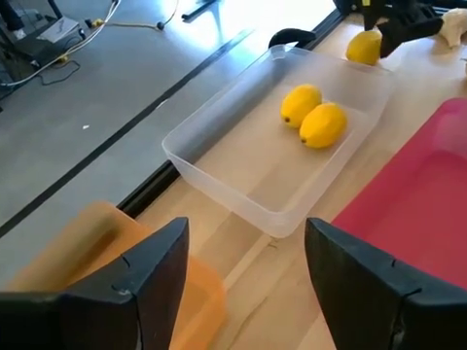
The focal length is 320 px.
In the end effector's own frame, reaching the orange basket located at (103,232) takes a move of 14.7 cm to the left, 13.0 cm down and 22.6 cm forward.
Counting only the direction the gripper points, the pink tray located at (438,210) is ahead of the jaw tips by 20.6 cm.
Relative to the jaws, the side-to-side position of the pink tray is 22.2 cm to the right.
